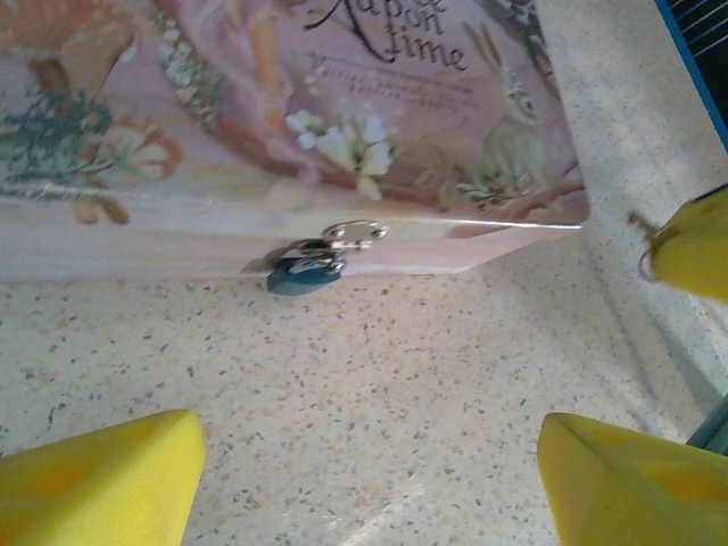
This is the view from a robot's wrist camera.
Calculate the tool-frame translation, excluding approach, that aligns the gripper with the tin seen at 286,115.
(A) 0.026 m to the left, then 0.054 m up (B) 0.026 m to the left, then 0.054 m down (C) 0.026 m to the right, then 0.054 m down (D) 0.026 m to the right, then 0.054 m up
A
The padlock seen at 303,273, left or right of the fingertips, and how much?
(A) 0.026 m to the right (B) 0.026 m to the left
B
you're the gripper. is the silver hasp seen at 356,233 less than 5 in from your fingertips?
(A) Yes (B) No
A
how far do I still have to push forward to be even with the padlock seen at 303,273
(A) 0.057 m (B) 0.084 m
B
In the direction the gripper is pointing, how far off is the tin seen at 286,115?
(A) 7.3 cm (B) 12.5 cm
A
